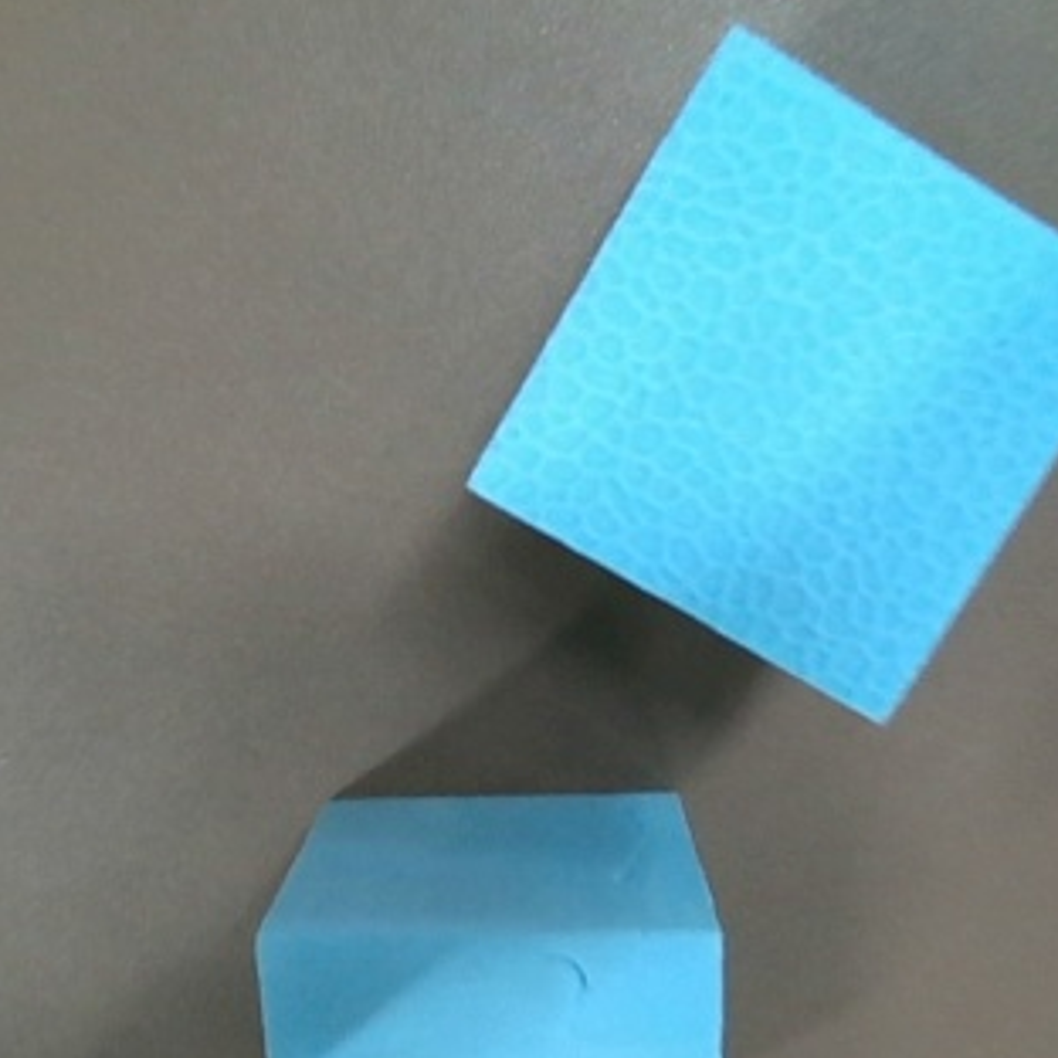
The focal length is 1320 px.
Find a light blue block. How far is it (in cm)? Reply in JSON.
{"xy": [822, 364], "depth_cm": 15.4}
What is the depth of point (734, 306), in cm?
15.2
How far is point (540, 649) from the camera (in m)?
0.219
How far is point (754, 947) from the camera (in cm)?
23.2
